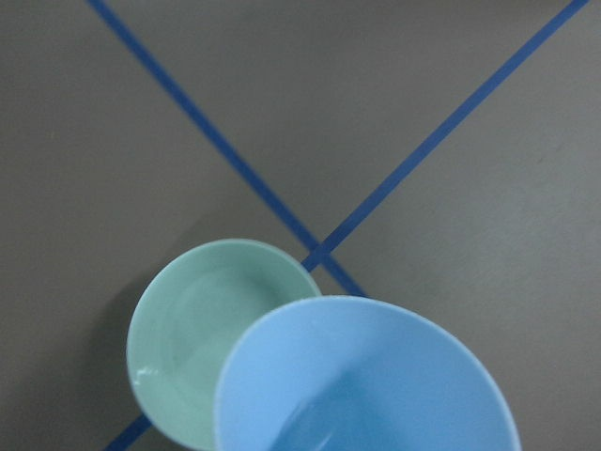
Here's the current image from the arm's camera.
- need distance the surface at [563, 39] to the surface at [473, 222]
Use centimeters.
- It comes to 21.5 cm.
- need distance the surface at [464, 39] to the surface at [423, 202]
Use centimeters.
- It comes to 16.8 cm.
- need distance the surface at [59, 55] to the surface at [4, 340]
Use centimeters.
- It comes to 22.6 cm.
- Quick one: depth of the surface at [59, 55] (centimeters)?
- Estimated at 35.5 cm.
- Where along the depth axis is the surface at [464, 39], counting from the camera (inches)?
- It's roughly 15.8 in from the lens.
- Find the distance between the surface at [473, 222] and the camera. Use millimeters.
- Its depth is about 354 mm.
